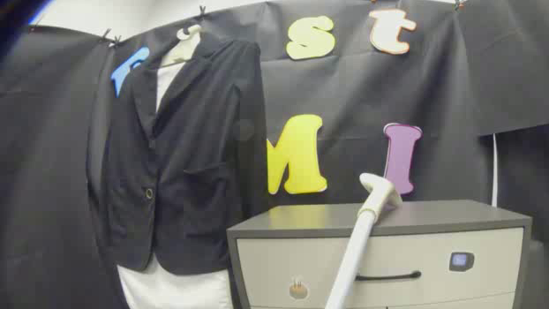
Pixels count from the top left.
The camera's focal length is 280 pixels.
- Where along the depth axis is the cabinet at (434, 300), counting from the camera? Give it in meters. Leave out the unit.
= 0.364
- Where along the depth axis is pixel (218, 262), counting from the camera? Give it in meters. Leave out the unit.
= 0.565
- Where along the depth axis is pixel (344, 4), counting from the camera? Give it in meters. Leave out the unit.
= 1.134
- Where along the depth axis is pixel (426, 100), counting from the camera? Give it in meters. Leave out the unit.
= 0.973
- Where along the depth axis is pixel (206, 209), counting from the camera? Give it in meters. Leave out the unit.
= 0.591
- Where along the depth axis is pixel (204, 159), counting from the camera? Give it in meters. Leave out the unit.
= 0.612
